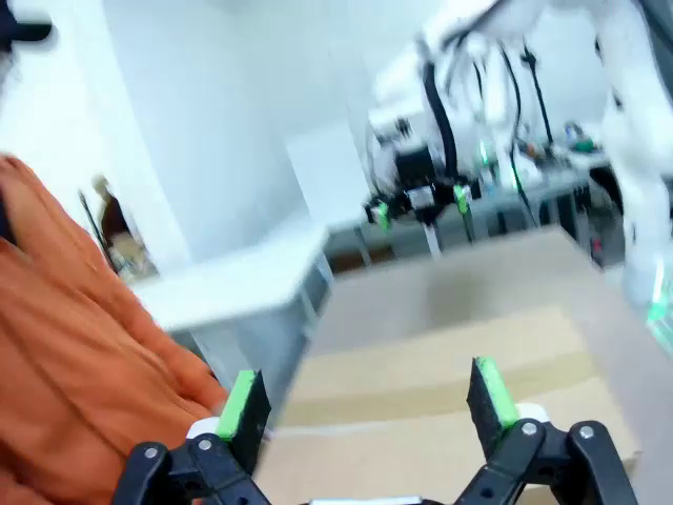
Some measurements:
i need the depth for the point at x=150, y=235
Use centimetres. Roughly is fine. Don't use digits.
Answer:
one hundred eighty centimetres
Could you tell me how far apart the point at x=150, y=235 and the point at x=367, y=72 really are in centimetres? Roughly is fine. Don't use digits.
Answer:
two hundred eighteen centimetres
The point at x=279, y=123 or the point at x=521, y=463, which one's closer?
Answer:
the point at x=521, y=463
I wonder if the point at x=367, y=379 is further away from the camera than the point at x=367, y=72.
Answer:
no
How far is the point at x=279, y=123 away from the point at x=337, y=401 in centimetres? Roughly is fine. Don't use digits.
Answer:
three hundred twelve centimetres
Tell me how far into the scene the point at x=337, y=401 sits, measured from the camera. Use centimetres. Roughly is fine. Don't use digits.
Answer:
forty centimetres
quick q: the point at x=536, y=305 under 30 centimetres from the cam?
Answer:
no
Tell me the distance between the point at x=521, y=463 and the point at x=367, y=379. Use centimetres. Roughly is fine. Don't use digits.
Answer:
thirty-six centimetres
